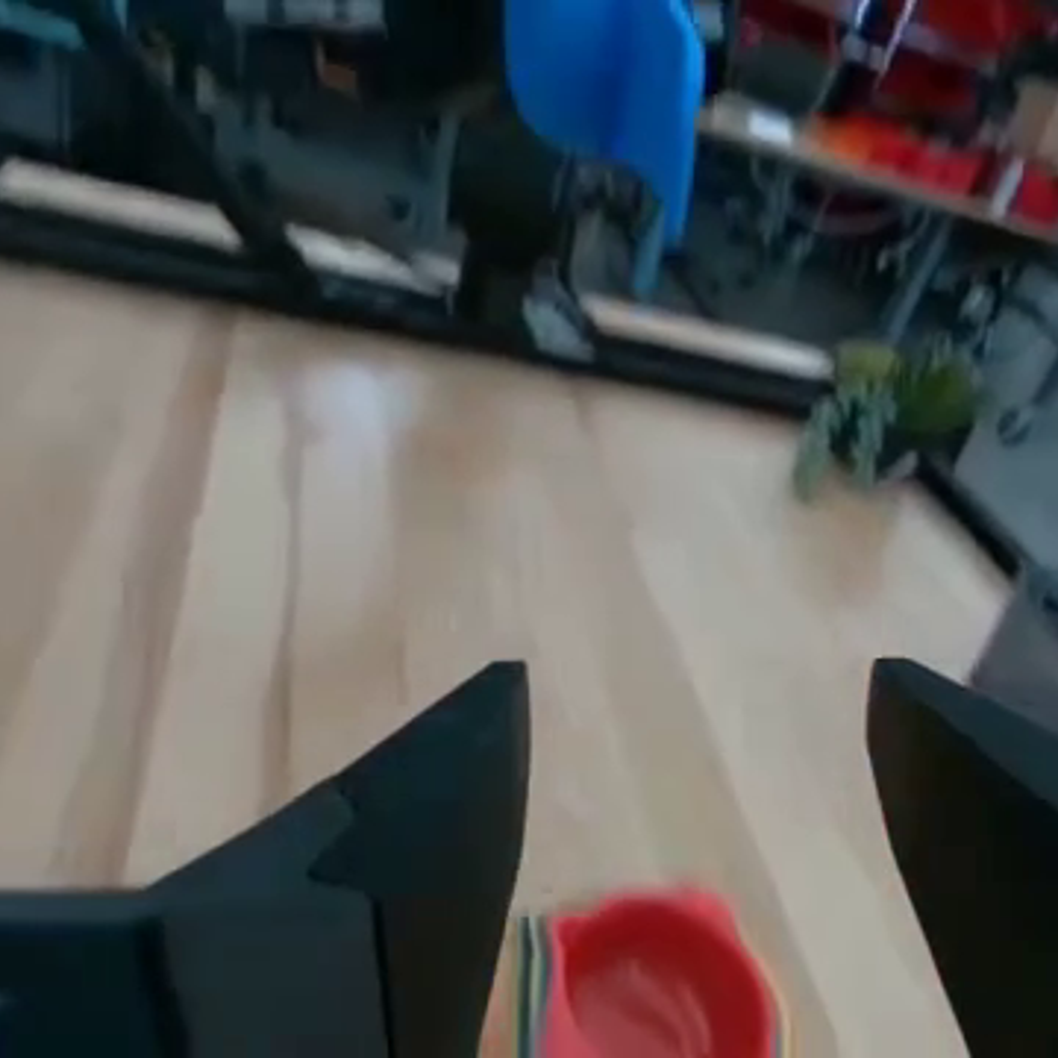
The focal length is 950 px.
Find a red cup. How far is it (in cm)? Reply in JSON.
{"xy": [659, 980], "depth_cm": 26.1}
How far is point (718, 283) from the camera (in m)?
3.873
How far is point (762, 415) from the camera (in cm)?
77.4
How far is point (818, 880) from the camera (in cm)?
38.3
